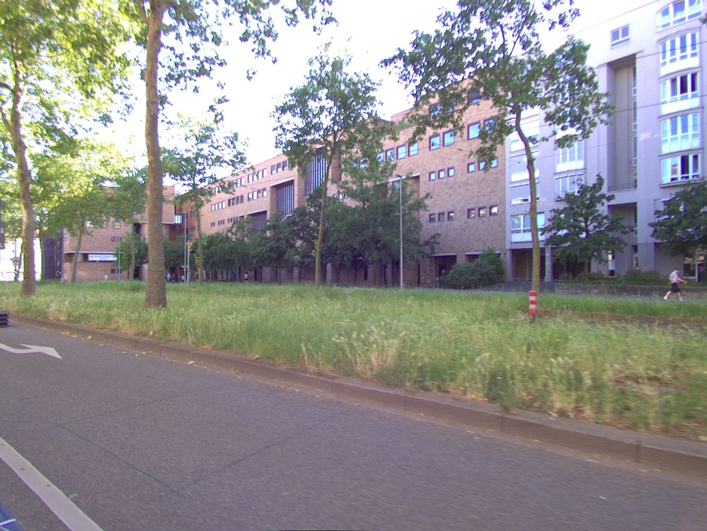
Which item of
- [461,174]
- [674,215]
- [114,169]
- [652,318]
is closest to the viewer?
[652,318]

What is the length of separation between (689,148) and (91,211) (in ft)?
168

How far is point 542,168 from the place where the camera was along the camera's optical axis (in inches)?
1545

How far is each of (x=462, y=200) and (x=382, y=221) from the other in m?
13.5

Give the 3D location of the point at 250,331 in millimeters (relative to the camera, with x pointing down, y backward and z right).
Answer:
(1145, -7766, -1848)

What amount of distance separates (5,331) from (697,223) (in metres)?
33.8

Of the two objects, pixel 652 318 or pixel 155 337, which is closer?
pixel 155 337

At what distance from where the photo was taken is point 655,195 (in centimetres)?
3309

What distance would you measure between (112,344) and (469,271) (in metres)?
34.5

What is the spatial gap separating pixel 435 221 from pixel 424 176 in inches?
202

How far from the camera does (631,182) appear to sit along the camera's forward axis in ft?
119

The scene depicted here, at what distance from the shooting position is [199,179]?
104 ft

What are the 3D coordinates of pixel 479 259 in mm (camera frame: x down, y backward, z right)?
(-600, -43579, 12071)

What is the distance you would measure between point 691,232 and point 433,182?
26.9 m

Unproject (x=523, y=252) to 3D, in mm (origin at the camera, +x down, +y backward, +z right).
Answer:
(-1115, -40401, 14977)

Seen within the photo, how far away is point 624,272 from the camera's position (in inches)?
1429

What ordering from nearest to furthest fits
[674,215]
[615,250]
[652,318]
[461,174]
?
[652,318] < [674,215] < [615,250] < [461,174]

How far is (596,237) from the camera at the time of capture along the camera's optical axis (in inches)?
1171

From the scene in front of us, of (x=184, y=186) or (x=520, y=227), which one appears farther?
(x=520, y=227)

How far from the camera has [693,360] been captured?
19.6 feet

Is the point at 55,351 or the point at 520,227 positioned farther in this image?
the point at 520,227

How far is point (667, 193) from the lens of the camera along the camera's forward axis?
107ft

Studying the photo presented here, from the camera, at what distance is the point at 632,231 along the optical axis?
30.4 m
